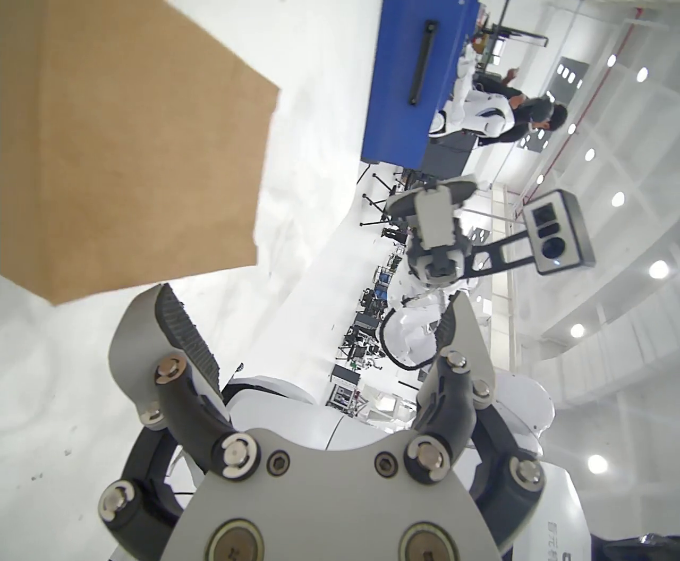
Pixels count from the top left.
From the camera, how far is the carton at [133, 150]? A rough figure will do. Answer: 13 centimeters
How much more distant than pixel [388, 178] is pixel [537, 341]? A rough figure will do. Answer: 131 centimeters
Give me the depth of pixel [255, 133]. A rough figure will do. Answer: 22 centimeters
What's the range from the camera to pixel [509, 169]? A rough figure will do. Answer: 614 centimeters
